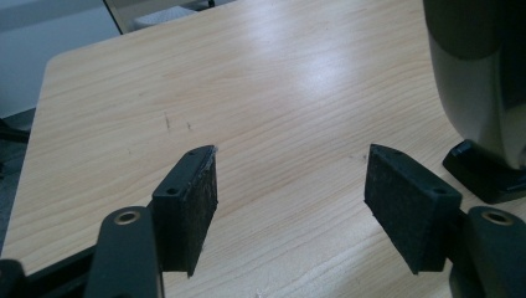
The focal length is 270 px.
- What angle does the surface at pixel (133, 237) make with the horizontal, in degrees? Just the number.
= 28
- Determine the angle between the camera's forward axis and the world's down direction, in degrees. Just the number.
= 42
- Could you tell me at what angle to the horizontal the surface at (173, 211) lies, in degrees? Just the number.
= 56
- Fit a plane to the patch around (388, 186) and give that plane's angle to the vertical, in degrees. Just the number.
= 10
